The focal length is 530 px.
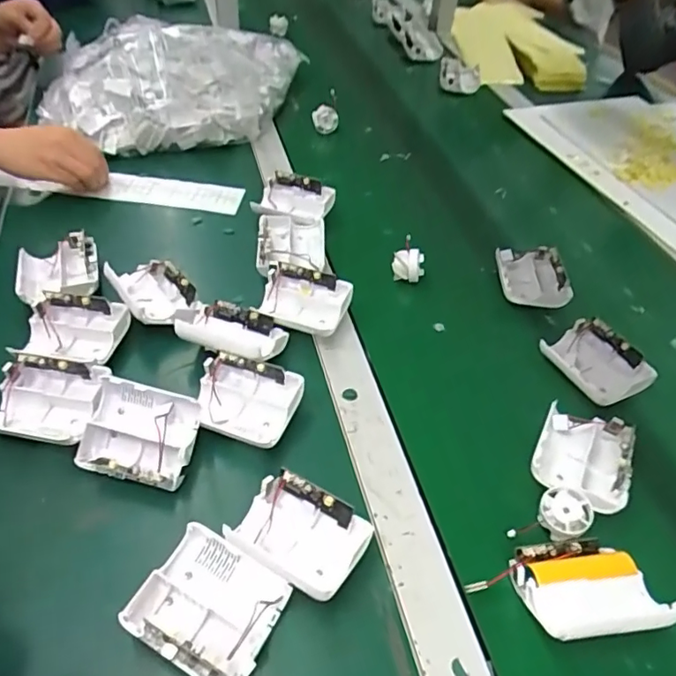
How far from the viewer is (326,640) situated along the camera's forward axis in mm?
329

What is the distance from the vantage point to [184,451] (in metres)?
0.381

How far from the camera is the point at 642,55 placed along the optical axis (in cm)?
102.9

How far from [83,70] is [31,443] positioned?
1.784ft

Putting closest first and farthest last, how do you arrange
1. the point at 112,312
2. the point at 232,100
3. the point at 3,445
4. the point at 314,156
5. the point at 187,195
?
the point at 3,445 → the point at 112,312 → the point at 187,195 → the point at 232,100 → the point at 314,156

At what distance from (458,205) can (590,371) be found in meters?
0.298

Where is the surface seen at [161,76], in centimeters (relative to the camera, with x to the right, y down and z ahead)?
(-22.8, -33.8, 68.7)

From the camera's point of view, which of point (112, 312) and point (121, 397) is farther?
point (112, 312)

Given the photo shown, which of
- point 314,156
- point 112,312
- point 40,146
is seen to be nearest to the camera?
point 112,312

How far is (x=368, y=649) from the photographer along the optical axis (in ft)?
1.071

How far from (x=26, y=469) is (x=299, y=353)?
230mm

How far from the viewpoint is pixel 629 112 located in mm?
913

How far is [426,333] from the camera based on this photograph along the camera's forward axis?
0.535 m

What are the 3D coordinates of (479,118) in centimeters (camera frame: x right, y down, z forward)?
(23.2, -36.0, 87.1)

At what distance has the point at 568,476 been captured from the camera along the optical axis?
0.416 metres

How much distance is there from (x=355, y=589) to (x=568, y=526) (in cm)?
15.7

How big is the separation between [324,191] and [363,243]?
8.0 cm

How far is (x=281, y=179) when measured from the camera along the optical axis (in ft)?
2.067

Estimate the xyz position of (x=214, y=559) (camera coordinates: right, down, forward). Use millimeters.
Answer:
(-81, 144, 345)

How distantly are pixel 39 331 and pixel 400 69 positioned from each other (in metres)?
0.904

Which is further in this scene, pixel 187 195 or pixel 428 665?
pixel 187 195

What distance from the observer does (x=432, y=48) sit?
3.306ft

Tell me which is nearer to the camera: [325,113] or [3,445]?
[3,445]
